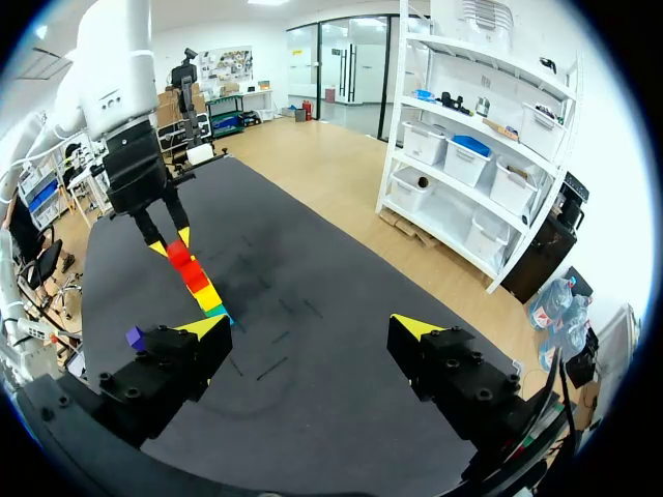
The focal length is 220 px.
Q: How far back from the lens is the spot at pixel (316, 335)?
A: That's 32.5cm.
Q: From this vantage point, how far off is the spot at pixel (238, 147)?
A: Around 273.0cm.
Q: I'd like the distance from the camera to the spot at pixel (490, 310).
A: It's 104.5cm away.
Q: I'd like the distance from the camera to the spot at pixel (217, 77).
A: Close to 252.7cm.
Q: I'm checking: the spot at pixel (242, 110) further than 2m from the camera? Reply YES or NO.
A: YES
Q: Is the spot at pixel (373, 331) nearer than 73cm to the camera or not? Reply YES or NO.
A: YES
